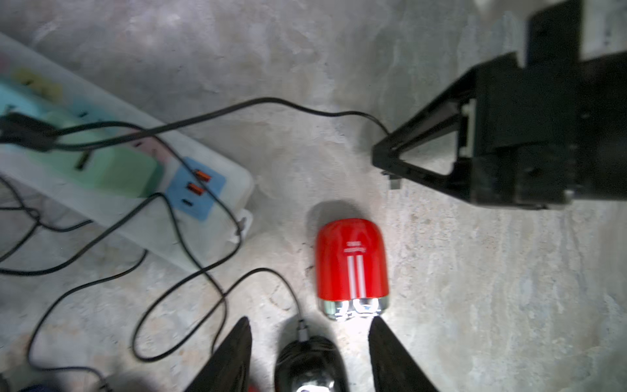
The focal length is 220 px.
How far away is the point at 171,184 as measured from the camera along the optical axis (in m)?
0.156

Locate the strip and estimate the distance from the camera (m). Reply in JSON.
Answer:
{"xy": [234, 190], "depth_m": 0.160}

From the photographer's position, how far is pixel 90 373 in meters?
0.171

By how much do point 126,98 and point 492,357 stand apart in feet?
1.253

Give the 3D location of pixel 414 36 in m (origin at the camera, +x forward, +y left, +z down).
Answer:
(0.209, -0.101, -0.146)

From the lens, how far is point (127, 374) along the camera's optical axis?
0.172 m

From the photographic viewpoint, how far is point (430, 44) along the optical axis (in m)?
0.210

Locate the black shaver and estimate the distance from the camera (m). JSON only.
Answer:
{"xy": [309, 366], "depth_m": 0.156}

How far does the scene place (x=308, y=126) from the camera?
0.644 ft

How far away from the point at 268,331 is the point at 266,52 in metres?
0.227

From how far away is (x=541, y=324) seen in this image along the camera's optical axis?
0.199m

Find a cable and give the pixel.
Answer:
(271, 100)

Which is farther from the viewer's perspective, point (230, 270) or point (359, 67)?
point (359, 67)

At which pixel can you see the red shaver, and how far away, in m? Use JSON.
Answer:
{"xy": [353, 265], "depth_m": 0.160}

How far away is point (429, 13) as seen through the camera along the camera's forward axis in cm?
21.2

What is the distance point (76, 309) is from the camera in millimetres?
173

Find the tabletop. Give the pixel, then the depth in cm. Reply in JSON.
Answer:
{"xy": [492, 306], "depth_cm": 19.7}

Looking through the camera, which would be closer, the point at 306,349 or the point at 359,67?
the point at 306,349

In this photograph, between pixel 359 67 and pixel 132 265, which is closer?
pixel 132 265

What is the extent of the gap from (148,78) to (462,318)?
33.8cm

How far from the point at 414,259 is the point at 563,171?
13.1cm

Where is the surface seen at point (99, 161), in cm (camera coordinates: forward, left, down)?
(11.1, 10.6, -1.8)
